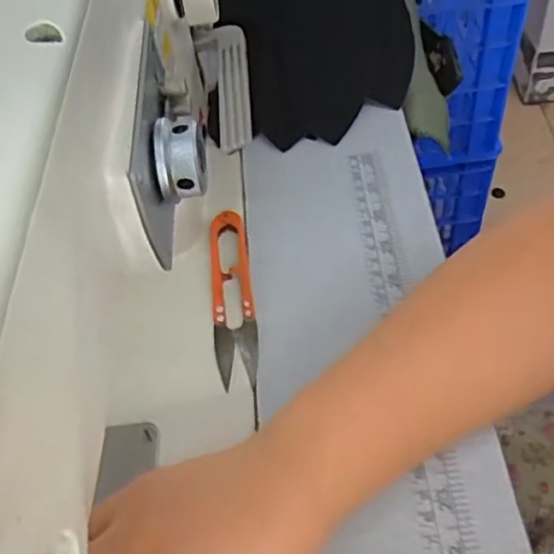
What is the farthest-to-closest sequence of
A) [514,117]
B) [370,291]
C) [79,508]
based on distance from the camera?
[514,117]
[370,291]
[79,508]

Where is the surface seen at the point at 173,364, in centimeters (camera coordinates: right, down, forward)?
(-6.0, 5.0, 39.2)

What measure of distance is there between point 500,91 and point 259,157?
19.26 inches

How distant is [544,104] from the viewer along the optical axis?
1.517 m

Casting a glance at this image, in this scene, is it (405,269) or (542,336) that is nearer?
(542,336)

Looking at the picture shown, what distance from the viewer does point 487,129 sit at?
0.872 m

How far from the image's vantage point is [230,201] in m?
0.438

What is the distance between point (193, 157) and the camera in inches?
10.97

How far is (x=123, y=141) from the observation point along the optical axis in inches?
10.12

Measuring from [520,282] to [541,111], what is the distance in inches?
53.47

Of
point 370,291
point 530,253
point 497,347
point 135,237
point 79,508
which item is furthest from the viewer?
point 370,291

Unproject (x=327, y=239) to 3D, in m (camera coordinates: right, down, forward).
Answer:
(0.034, -0.025, 0.425)

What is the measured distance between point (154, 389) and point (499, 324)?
0.194 m

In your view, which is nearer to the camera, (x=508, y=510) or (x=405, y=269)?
(x=508, y=510)

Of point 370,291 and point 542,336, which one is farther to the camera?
point 370,291

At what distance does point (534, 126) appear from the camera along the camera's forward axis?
151.6 cm

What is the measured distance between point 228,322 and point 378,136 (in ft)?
0.589

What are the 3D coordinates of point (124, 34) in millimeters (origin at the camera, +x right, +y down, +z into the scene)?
(-67, -106, 276)

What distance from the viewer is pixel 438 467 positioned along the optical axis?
0.344m

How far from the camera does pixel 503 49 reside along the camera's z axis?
2.458ft

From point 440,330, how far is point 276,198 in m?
0.169

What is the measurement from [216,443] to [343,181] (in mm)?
196

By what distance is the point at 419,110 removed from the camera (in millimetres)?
496
